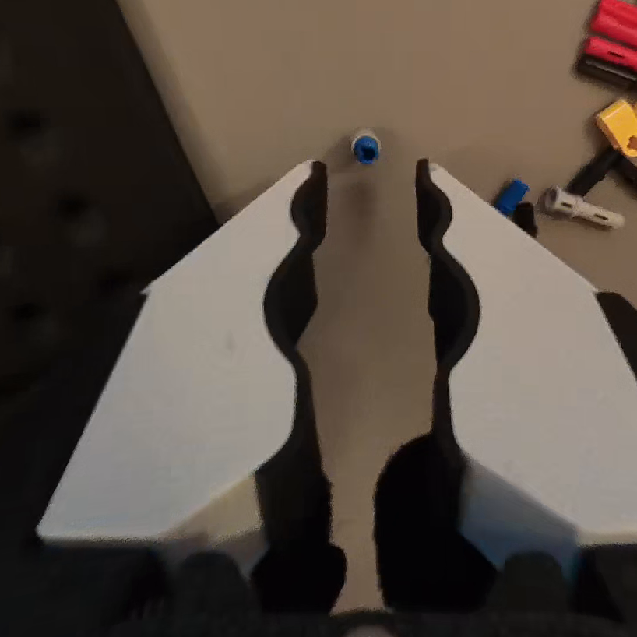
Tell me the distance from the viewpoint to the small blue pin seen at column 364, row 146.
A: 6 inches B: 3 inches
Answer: A: 6 inches
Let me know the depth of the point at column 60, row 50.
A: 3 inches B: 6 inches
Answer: B: 6 inches
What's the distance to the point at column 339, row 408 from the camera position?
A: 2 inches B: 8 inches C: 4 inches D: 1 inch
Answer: B: 8 inches
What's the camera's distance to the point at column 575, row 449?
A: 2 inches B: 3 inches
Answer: B: 3 inches
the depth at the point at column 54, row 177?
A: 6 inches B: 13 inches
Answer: A: 6 inches
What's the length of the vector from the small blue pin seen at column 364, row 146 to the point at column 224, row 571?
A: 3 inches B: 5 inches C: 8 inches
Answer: B: 5 inches
